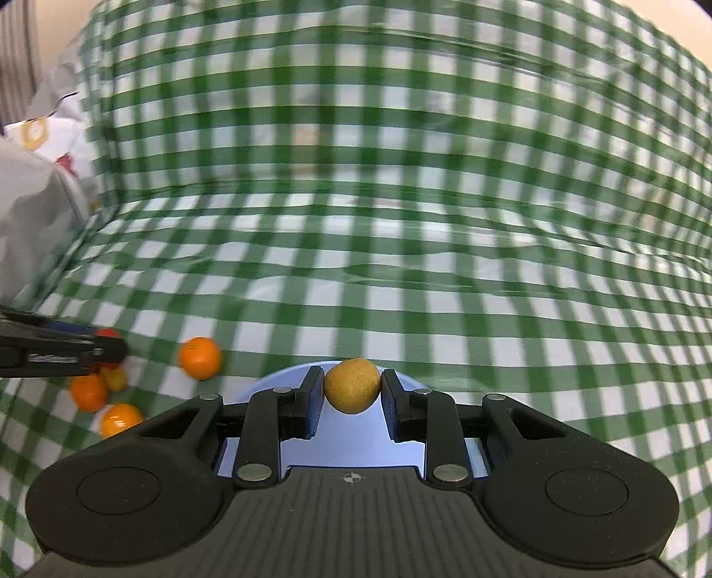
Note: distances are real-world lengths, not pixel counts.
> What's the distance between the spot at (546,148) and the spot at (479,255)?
Looks like 21.7 centimetres.
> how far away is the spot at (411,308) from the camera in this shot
Approximately 33.3 centimetres.
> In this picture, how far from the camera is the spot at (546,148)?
Depth: 39.8 centimetres.
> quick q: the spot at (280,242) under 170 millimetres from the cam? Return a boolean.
False
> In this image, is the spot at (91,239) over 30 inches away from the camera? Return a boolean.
False
